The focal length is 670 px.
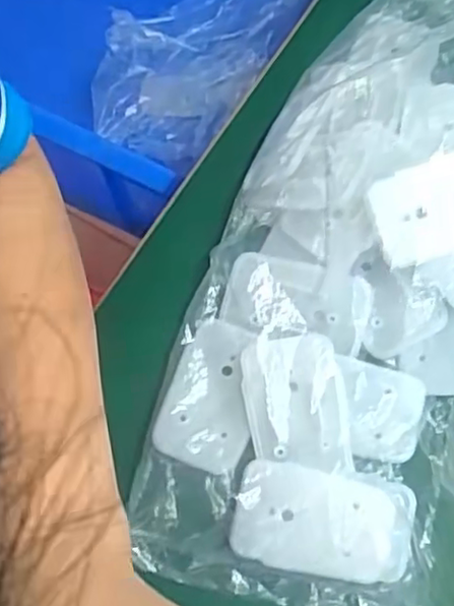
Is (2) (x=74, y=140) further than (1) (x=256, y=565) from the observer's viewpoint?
Yes

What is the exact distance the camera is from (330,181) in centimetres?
32.1

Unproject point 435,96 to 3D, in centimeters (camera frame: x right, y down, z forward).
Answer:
(10.4, -10.2, 34.1)

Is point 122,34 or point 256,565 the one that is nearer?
point 256,565

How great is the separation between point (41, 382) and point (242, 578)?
12.2 centimetres

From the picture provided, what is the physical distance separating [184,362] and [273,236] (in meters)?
0.077

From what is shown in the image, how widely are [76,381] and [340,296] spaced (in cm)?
13.0

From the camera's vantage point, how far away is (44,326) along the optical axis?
282mm

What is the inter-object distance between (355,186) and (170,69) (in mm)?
367

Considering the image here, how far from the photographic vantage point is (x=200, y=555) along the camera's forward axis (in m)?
0.290

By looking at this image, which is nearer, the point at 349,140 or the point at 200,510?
the point at 200,510

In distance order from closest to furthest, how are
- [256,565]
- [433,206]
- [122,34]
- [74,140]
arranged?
[256,565] → [433,206] → [74,140] → [122,34]

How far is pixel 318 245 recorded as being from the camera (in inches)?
12.81

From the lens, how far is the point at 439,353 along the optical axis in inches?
12.40

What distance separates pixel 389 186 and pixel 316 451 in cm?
12.8

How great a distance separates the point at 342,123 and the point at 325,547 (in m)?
0.202

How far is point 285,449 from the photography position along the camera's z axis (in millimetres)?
296

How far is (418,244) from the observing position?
318mm

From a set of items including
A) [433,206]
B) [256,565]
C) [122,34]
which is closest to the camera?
[256,565]

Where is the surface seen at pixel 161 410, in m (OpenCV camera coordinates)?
(-0.030, 0.050, 0.307)

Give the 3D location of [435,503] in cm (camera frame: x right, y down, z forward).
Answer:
(9.6, 9.2, 29.7)

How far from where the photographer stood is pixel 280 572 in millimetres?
285

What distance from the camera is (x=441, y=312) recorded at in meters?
0.315
